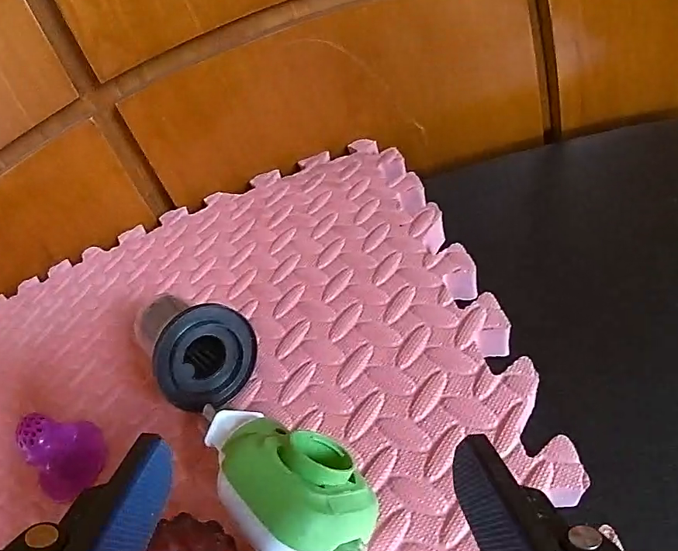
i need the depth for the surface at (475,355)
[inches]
Approximately 9.1 in
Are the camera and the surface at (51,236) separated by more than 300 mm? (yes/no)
Yes
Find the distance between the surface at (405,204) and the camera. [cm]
Approximately 33.4 cm
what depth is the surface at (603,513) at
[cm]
Approximately 15.9 cm
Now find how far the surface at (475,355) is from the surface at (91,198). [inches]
Approximately 14.3 in
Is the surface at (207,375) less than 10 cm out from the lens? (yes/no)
No
